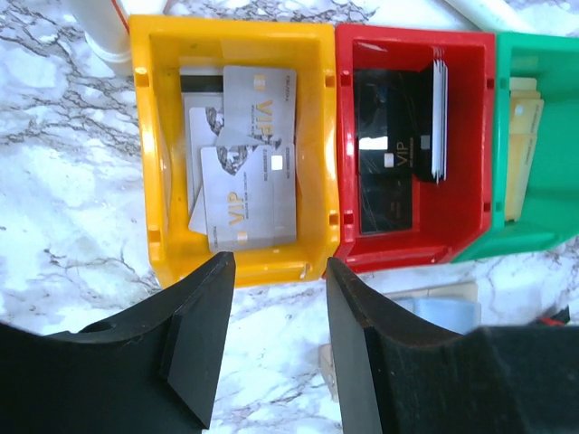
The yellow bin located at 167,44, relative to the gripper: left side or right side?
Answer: left
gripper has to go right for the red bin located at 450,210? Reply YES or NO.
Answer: YES
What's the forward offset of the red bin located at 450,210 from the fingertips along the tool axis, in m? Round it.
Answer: 0.11
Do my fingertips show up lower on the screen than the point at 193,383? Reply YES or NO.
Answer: NO
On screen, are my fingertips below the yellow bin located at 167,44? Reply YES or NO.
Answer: YES
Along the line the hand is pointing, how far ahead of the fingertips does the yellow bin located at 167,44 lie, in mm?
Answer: 132
